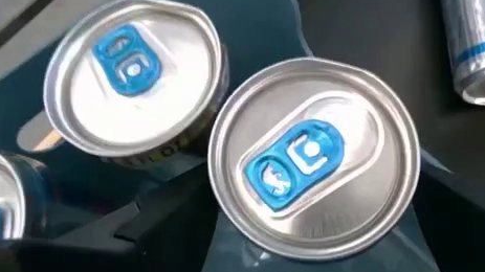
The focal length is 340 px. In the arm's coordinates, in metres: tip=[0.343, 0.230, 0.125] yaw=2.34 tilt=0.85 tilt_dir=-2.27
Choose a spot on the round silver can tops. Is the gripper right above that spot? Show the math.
Round silver can tops: pixel (311, 163)
Spot straight below the gripper: (317, 178)
Offset right in the picture ≈ -0.001 m
Offset up in the picture ≈ -0.005 m (measured in the arm's xy plane; from this camera angle, the point appears above the landing spot)
Picture right, in the arm's axes = (cos(yaw), sin(yaw)) = (cos(2.34), sin(2.34)) = (-0.696, 0.718)
Picture up, in the arm's axes = (-sin(yaw), cos(yaw)) = (-0.718, -0.696)
Move = offset right × picture right + offset up × picture up = -0.001 × (-0.696, 0.718) + (-0.005) × (-0.718, -0.696) = (0.004, 0.003) m
Goal = tip + move = (0.343, 0.230) + (0.004, 0.003) = (0.347, 0.233) m
Distance to move = √(0.004² + 0.003²) = 0.005 m
Lined up (within 0.02 m)? 0.005 < 0.02, so yes
